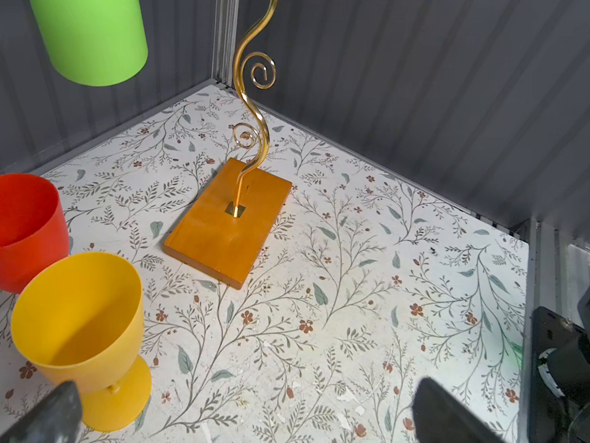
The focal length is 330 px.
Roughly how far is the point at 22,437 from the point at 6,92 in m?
0.540

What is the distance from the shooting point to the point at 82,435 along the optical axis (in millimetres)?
302

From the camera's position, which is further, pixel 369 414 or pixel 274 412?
pixel 369 414

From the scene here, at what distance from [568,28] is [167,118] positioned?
65.9 centimetres

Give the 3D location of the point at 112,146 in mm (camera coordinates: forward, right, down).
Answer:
(560, -332, -127)

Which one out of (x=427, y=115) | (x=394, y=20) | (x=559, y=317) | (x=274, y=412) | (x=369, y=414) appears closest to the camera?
(x=274, y=412)

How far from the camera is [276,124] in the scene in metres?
0.722

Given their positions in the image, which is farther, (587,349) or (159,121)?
(159,121)

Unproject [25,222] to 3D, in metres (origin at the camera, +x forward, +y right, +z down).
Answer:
(0.295, -0.267, 0.002)

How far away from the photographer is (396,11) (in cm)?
60.6

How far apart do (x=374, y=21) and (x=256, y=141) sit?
29.6 cm

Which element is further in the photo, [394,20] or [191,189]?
[394,20]

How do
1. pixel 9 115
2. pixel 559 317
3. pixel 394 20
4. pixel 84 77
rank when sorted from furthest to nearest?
pixel 394 20 > pixel 559 317 > pixel 9 115 > pixel 84 77

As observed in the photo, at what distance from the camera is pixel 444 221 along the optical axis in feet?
2.096

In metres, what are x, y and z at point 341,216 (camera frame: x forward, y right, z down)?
(0.583, 0.073, -0.009)

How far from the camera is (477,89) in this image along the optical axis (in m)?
0.621

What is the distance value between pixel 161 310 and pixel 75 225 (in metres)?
0.181

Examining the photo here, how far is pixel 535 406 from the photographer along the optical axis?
17.51 inches

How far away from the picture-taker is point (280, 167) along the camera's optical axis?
2.061ft

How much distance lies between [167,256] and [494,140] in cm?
59.7

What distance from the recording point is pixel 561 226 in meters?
0.690

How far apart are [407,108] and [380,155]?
4.41 inches

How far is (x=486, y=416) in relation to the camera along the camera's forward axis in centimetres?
42.8
